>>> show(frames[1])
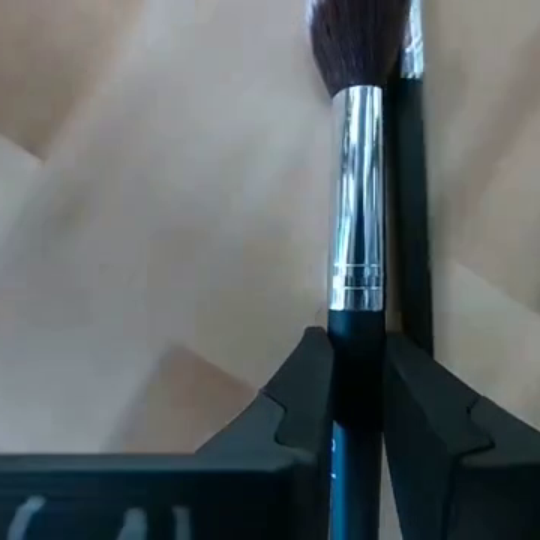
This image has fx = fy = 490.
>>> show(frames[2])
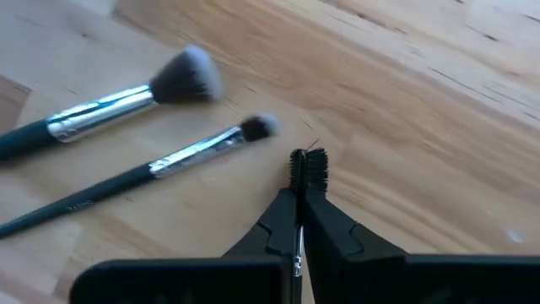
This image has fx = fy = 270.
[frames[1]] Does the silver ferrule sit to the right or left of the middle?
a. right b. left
a.
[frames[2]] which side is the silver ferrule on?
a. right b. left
b.
